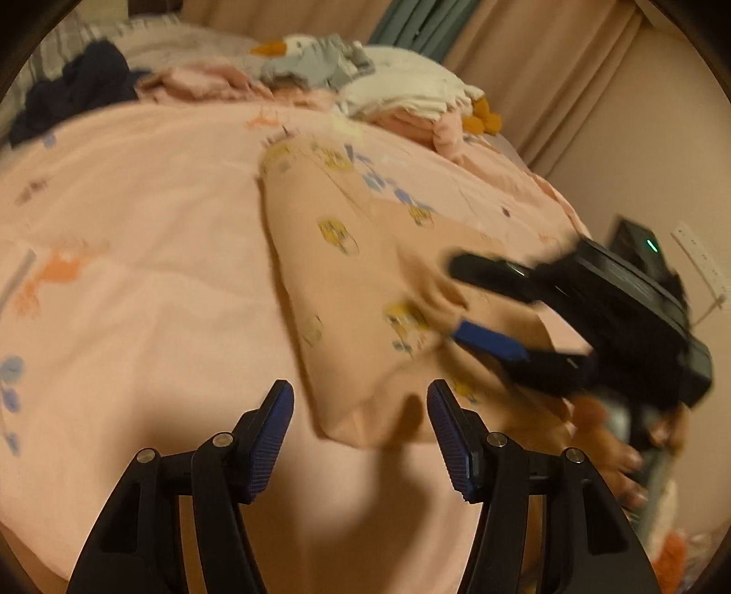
Measured from the camera, the point at (220, 149) is 24.7 cm away.
The z-distance from the camera to the pink bedspread at (137, 274) is 12.3 cm.
The small peach garment at (347, 283) sits 15.4 cm from the camera.
Comparing how far the point at (337, 161) and the point at (533, 274) are from the camera, the farther is the point at (337, 161).
The scene depth at the point at (444, 399) is 9.9 cm.
Seen from the camera, of the point at (499, 440) and the point at (456, 330) the further one is the point at (456, 330).
